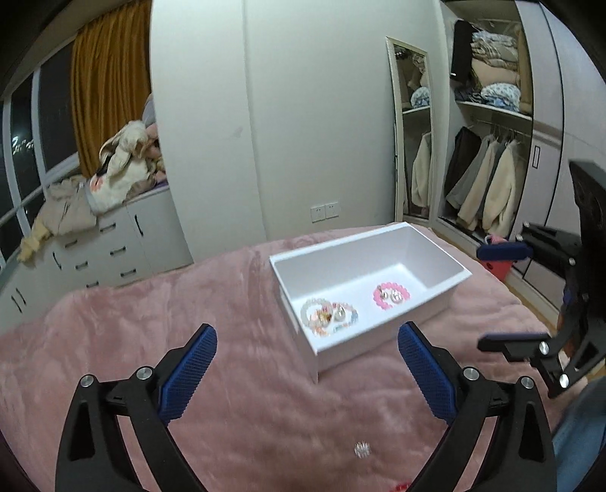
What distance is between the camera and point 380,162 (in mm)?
1265

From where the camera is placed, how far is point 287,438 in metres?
0.24

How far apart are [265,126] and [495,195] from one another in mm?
1490

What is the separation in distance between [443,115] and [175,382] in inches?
74.66

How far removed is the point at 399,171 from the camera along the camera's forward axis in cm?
122.4

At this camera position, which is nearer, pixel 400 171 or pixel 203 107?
pixel 203 107

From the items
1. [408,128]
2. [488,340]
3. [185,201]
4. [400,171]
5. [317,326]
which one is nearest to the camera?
[488,340]

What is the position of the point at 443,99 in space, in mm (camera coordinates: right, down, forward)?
(981, -1152, 1136)

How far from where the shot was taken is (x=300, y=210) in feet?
4.14

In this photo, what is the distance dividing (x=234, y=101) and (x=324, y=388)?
97.2 centimetres

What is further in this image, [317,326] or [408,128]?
[408,128]

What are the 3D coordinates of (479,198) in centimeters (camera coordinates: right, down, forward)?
(122.4, -44.0, 126.1)

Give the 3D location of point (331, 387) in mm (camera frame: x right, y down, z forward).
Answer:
(37, 177, 291)

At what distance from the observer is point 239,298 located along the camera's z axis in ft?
1.41

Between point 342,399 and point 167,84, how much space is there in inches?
42.70

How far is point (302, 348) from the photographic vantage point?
309mm

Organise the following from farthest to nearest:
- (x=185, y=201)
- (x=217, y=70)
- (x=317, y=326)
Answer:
(x=185, y=201), (x=217, y=70), (x=317, y=326)

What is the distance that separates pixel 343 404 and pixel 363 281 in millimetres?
251

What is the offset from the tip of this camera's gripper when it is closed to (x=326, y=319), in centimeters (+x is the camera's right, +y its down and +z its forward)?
(3.6, 6.4, 25.5)

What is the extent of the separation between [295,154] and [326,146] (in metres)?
0.17

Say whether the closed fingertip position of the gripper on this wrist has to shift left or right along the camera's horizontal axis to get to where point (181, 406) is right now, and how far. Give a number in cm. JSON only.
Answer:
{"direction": "left", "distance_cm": 4.9}

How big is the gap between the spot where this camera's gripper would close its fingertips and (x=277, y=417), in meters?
0.22

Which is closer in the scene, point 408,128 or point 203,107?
point 203,107

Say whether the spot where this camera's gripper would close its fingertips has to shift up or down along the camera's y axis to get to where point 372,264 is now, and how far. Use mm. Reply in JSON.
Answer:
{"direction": "up", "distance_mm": 28}

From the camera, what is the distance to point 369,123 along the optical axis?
1.10 m

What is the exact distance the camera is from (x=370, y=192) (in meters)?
1.36

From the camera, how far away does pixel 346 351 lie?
29.5 cm
